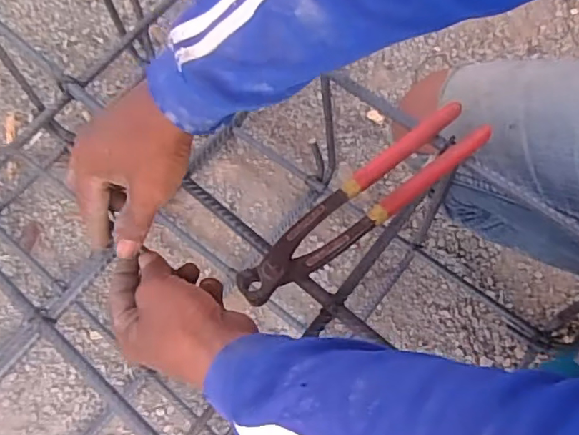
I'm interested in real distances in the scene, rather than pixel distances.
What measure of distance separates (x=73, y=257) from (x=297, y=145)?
34.7 centimetres

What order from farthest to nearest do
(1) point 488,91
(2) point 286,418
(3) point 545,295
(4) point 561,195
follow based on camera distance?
(3) point 545,295 > (1) point 488,91 > (4) point 561,195 > (2) point 286,418

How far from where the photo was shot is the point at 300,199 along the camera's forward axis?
757 mm

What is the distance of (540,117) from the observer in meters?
0.473

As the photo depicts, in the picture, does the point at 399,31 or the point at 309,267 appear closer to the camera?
the point at 399,31

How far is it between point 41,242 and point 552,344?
0.656 m

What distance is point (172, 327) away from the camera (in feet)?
1.132

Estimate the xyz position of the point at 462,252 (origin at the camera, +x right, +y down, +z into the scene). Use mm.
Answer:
(224, 45, 712)

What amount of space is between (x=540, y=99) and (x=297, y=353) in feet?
1.091

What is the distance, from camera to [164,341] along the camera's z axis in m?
0.344

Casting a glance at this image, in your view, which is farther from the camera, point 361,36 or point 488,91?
point 488,91

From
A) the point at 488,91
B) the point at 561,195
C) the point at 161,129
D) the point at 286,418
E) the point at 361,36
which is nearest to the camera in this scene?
the point at 286,418

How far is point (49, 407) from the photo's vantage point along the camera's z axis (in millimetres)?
660

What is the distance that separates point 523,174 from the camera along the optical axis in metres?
0.477

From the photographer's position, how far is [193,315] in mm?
351

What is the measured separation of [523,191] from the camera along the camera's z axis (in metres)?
0.478

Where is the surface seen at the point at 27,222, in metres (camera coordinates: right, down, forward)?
(-0.366, 0.007, 0.766)

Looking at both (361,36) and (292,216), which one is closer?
(361,36)

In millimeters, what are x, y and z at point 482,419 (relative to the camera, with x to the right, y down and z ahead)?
(75, 78, 213)

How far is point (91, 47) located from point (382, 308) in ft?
2.033

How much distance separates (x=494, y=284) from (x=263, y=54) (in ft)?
1.619

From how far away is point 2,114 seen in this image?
0.846 metres

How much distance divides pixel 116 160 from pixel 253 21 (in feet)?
0.445
